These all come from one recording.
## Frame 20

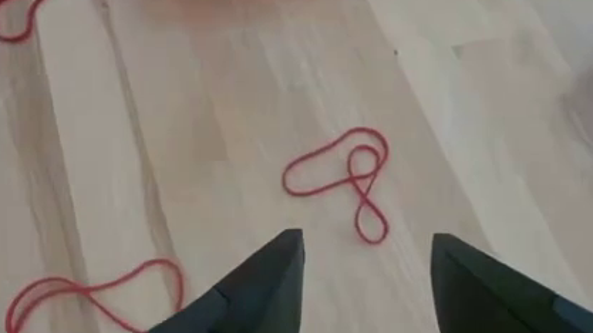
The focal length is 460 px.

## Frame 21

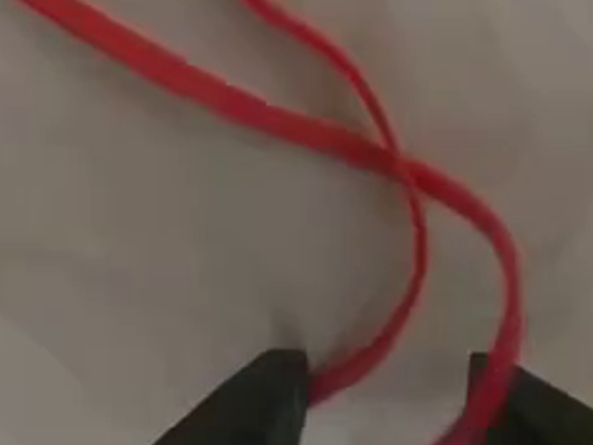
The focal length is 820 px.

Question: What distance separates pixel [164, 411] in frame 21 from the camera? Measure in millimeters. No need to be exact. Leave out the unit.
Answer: 103

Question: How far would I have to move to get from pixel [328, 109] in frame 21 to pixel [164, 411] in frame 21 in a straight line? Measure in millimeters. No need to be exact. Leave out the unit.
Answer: 44

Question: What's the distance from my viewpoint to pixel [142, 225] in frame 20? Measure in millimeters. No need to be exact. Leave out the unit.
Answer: 273

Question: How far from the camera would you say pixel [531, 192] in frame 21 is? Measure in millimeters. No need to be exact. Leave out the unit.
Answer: 94

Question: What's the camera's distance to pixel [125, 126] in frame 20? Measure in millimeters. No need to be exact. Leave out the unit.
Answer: 297

